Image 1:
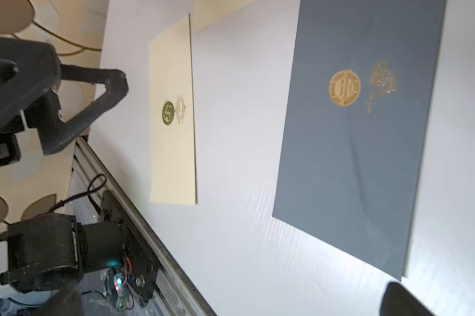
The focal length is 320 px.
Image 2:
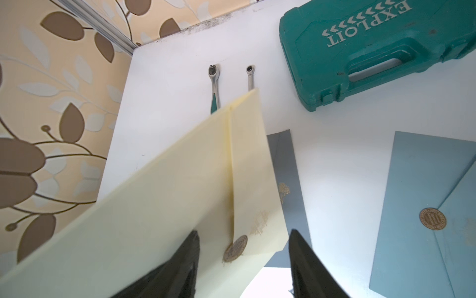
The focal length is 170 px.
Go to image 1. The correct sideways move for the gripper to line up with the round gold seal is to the right.
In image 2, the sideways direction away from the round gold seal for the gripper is left.
